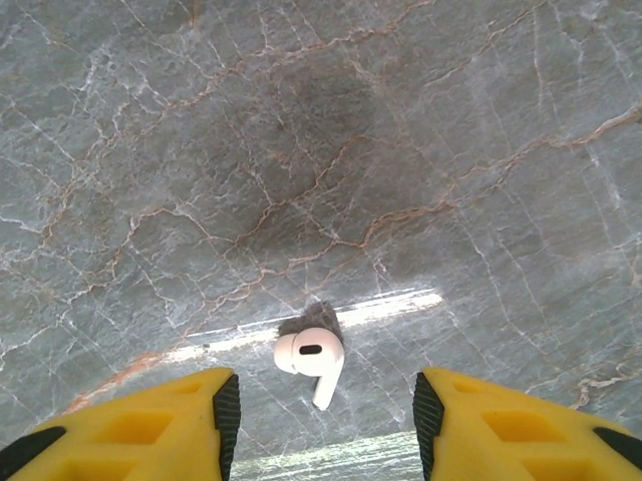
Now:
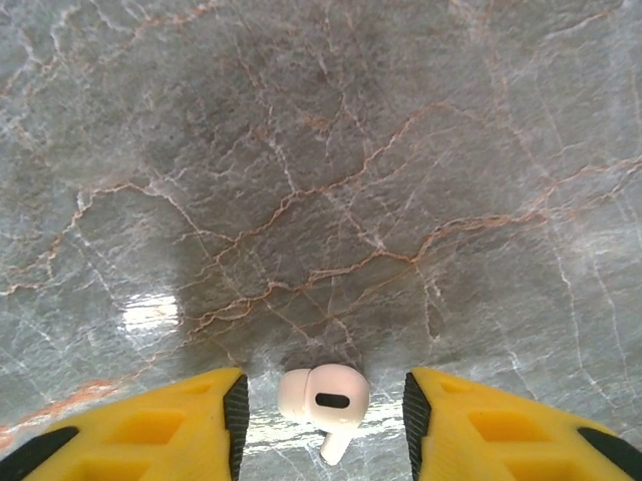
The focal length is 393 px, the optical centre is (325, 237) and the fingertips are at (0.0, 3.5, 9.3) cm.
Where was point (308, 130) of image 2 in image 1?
[276, 162]
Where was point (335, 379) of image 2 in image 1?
[317, 341]
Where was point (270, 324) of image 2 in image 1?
[265, 301]
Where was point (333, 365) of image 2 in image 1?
[314, 330]
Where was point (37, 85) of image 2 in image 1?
[105, 152]
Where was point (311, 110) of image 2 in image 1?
[276, 149]
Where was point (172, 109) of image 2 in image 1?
[187, 158]
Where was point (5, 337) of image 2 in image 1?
[85, 323]
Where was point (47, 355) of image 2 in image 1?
[113, 335]
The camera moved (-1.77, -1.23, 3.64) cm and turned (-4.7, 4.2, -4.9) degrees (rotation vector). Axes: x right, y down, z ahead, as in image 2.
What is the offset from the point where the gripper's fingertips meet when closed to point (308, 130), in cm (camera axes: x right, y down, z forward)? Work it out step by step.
In image 1: (276, 162)
Lens distortion: small
Without the rotation = (276, 162) rotated by (4.7, -4.2, 4.9) degrees = (253, 122)
Shift in x = 253 − 308 = -55 px
Pixels from centre = 253 − 325 = -72 px
Depth = (focal length × move right − pixels from centre × move ahead) ÷ shift = (393 × (-1.77) − (-72) × 3.64) ÷ (-55) = (-695.61 − (-262.08)) ÷ (-55) = -433.53 ÷ (-55) = 7.9 cm
Right of the camera = (x − centre x) × depth ÷ focal length = (308 − 325) × 7.9 ÷ 393 = -0.3 cm
Down from the camera = (y − centre y) × depth ÷ focal length = (130 − 237) × 7.9 ÷ 393 = -2.2 cm
Offset = (right, down, depth) − fingertips = (-0.3, -2.2, 7.9) − (0.0, 3.5, 9.3) = (-0.3, -5.7, -1.4) cm
Would the fingertips close on that exact spot? no
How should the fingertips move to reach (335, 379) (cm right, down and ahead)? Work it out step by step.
In image 1: (317, 341)
Lens distortion: small
Without the rotation = (317, 341) rotated by (4.7, -4.2, 4.9) degrees = (281, 305)
Shift in y = 305 − 379 = -74 px
Pixels from centre = 305 − 237 = 68 px
Depth = (focal length × move down − pixels from centre × move ahead) ÷ shift = (393 × (-1.23) − 68 × 3.64) ÷ (-74) = (-483.39 − 247.52) ÷ (-74) = -730.91 ÷ (-74) = 9.9 cm
Right of the camera = (x − centre x) × depth ÷ focal length = (335 − 325) × 9.9 ÷ 393 = 0.3 cm
Down from the camera = (y − centre y) × depth ÷ focal length = (379 − 237) × 9.9 ÷ 393 = 3.6 cm
Offset = (right, down, depth) − fingertips = (0.3, 3.6, 9.9) − (0.0, 3.5, 9.3) = (0.3, 0.1, 0.6) cm
Would the fingertips close on that exact spot? yes
